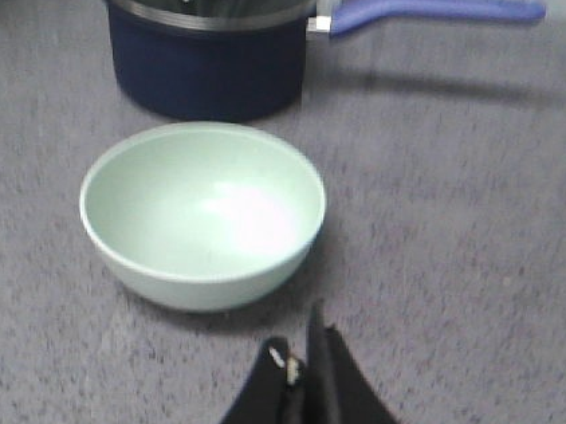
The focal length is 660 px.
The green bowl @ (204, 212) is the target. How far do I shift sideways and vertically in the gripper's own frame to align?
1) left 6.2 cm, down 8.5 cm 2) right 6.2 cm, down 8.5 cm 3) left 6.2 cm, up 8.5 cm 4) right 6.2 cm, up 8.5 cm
1)
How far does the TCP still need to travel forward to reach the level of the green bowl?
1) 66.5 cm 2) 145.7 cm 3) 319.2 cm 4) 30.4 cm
4)
